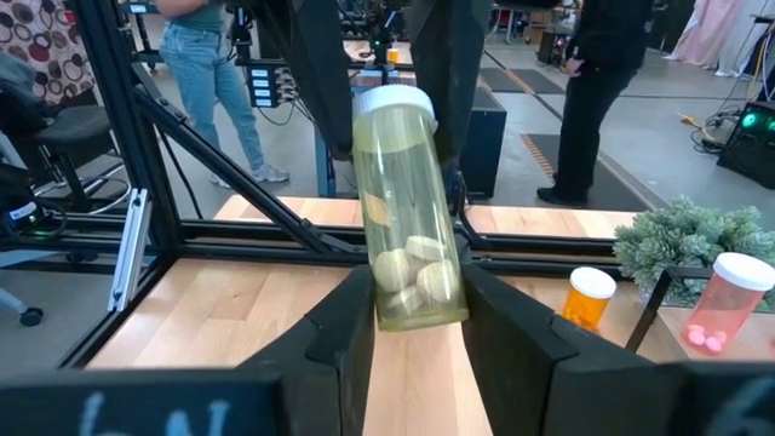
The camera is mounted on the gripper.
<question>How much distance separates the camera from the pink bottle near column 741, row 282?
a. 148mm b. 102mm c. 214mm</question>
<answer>c.</answer>
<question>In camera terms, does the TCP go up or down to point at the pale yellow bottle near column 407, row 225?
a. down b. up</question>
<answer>b.</answer>
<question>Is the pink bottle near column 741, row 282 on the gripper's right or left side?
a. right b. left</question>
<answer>a.</answer>
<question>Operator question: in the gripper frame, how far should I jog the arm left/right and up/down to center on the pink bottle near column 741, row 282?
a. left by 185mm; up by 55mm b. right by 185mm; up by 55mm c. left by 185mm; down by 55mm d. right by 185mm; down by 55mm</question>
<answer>d.</answer>
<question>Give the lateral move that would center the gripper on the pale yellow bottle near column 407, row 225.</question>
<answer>Left by 5mm</answer>
